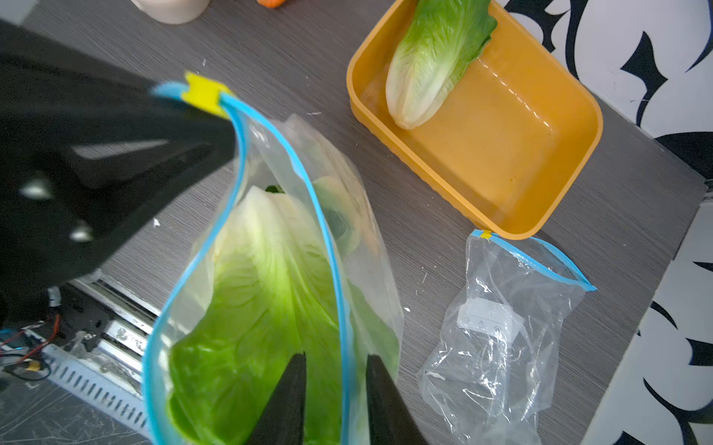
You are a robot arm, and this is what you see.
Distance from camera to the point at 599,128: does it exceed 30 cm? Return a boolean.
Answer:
True
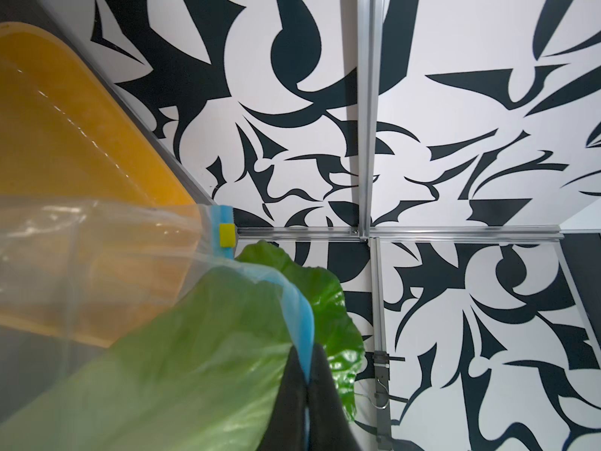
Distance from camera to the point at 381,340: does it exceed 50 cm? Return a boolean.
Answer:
True
